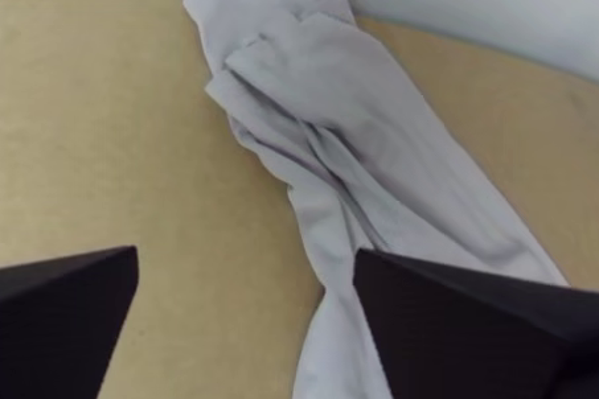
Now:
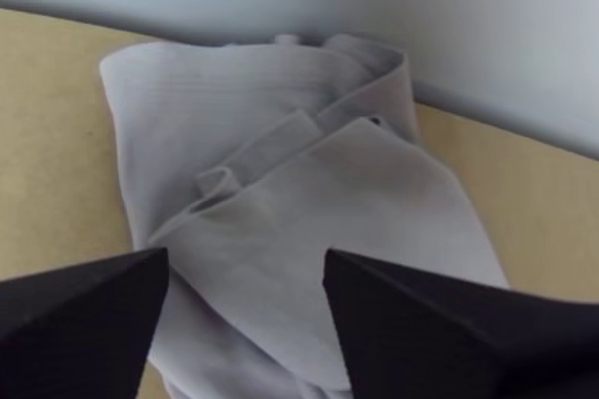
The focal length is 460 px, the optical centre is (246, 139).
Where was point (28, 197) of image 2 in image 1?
[163, 62]
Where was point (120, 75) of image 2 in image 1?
[200, 8]
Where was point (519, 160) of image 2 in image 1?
[439, 52]
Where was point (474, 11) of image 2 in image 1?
out of view
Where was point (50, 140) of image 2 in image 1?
[170, 38]
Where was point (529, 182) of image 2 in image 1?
[449, 65]
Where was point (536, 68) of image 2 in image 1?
out of view
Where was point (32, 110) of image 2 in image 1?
[157, 26]
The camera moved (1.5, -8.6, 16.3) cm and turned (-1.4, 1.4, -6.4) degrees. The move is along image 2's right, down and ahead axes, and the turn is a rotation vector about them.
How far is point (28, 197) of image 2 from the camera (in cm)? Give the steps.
Match in image 1: (163, 62)
Lens distortion: too large to triangulate
Depth ≈ 14.0 cm
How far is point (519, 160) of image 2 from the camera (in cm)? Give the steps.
Match in image 1: (439, 52)
Lens distortion: too large to triangulate
Depth ≈ 24.8 cm
